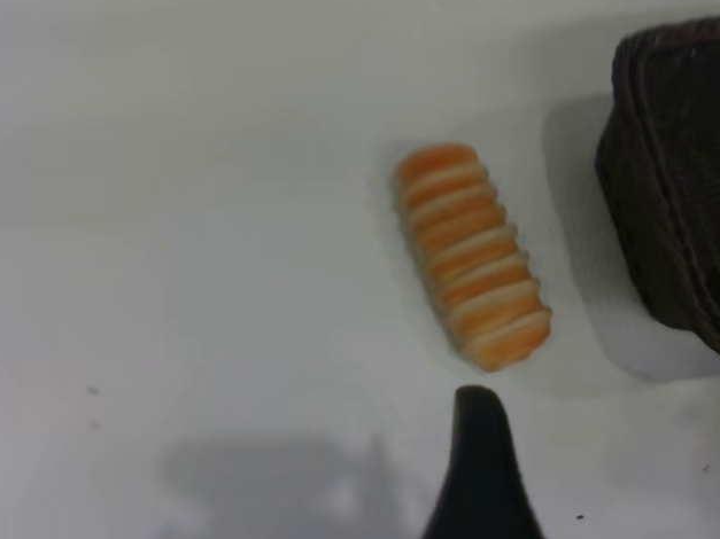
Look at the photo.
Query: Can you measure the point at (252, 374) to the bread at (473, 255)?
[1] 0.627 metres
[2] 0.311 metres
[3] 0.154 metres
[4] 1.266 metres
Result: 3
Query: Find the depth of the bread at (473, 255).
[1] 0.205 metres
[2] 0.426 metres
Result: 2
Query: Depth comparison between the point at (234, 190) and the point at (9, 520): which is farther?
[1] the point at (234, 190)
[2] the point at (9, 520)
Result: 1
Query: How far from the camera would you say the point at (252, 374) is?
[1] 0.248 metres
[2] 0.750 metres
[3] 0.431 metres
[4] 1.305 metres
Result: 3
